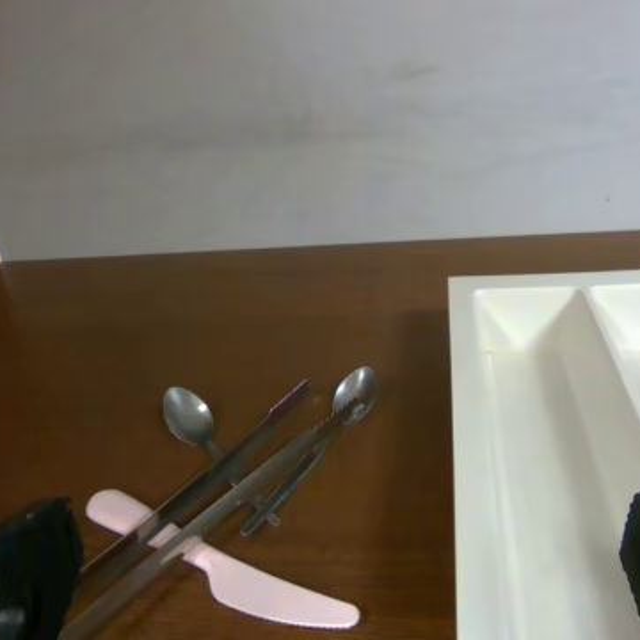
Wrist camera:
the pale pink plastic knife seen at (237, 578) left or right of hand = Left.
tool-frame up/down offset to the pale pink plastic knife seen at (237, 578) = 6 inches down.
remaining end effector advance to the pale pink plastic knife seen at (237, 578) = 5 inches.
